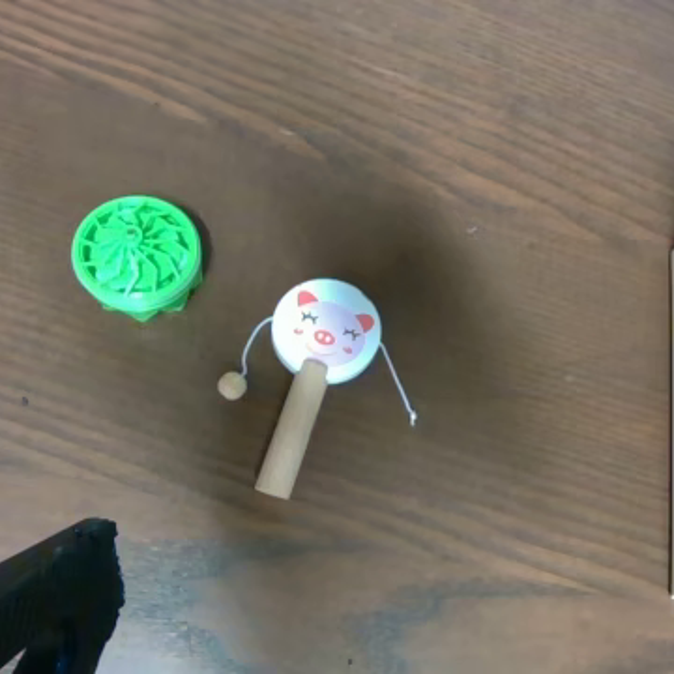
**Would a ruler show the green round toy as wider than 7 cm? Answer yes or no.**
no

**Not the pixel distance, the real one: how far is the pig-faced rattle drum at pixel <324, 321> from the green round toy at pixel <137, 242>? Reply in plain English.**
The distance from the pig-faced rattle drum at pixel <324, 321> to the green round toy at pixel <137, 242> is 8.5 cm.

**depth from camera for the pig-faced rattle drum
Reply in plain English.**
The range from the camera to the pig-faced rattle drum is 27.8 cm.

